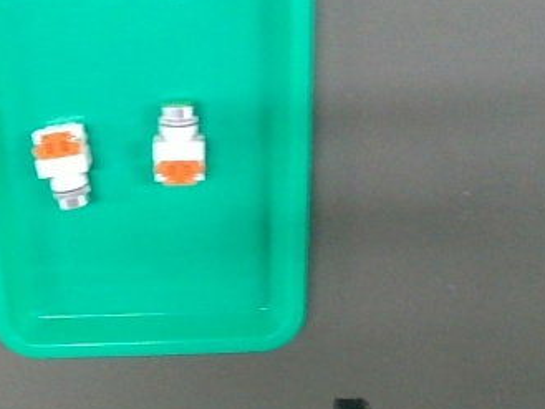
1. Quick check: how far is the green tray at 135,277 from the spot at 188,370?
10.6 centimetres.
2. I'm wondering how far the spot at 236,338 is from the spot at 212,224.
10.1 centimetres.
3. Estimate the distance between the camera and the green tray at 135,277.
54.9 centimetres.
